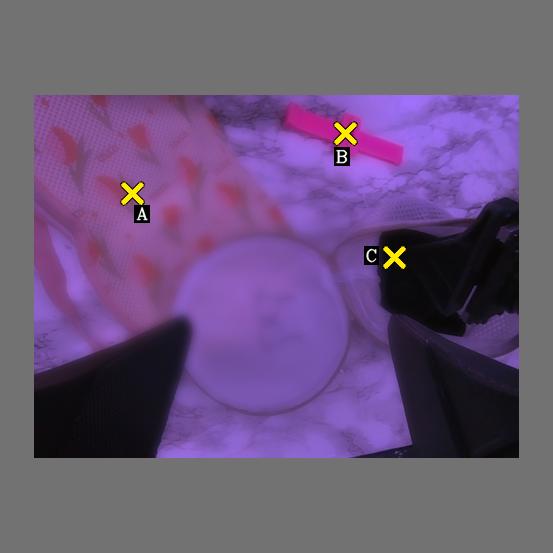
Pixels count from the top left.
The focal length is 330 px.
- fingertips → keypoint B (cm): 31.2
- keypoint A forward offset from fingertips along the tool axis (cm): 17.1
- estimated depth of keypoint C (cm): 32.7
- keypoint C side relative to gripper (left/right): right
